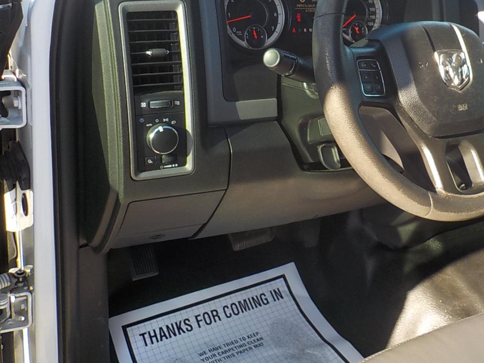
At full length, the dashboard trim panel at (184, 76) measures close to 0.23 meters.
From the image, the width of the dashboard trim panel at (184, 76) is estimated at 0.09 meters.
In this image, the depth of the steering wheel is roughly 1.29 meters.
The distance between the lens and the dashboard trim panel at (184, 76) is 1.31 meters.
